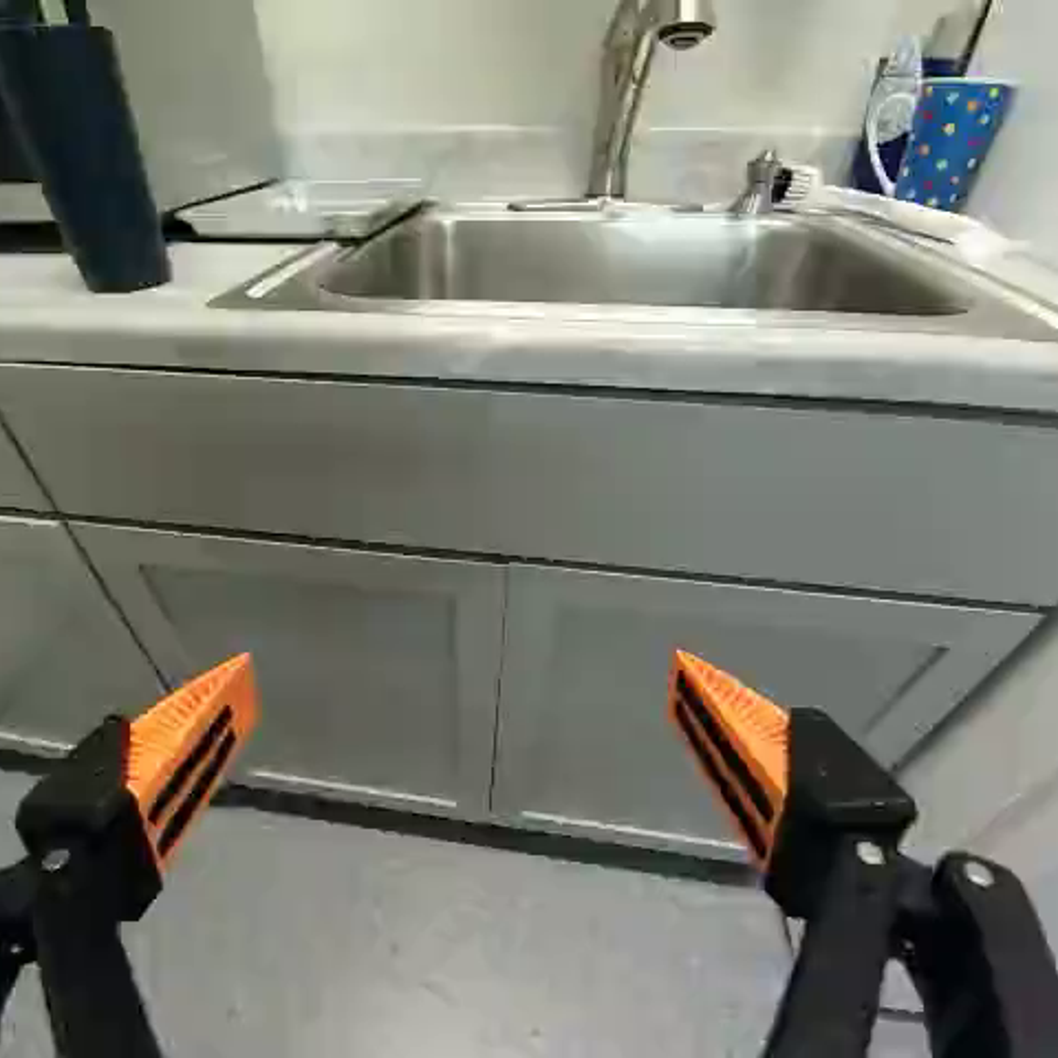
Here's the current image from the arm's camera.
- breadth of the dotted blue cup seen at <959, 115>: 82 millimetres.
